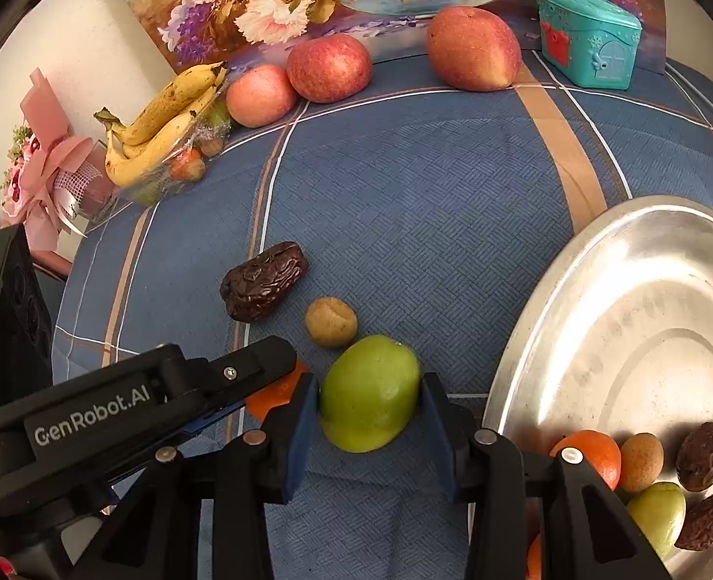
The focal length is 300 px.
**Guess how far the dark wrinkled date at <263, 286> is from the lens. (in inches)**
6.2 inches

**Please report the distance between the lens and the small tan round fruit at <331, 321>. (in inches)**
5.4 inches

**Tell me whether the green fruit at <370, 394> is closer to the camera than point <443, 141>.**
Yes

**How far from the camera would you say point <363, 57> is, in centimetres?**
20.4 centimetres

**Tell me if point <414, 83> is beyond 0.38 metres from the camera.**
No

